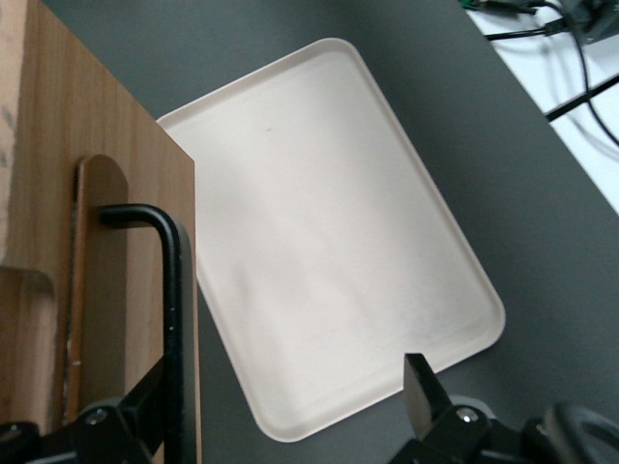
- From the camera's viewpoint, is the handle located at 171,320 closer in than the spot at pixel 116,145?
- yes
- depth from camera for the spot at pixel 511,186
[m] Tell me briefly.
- In this image, the depth of the spot at pixel 511,186 is roughly 0.397 m.
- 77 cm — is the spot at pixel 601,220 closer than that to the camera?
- yes
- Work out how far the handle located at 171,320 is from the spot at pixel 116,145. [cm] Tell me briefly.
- The handle located at 171,320 and the spot at pixel 116,145 are 9.4 cm apart.
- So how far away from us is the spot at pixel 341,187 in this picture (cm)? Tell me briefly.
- The spot at pixel 341,187 sits 40.9 cm from the camera.
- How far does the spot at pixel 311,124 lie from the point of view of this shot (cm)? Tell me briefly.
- In camera coordinates, the spot at pixel 311,124 has a depth of 42.5 cm.
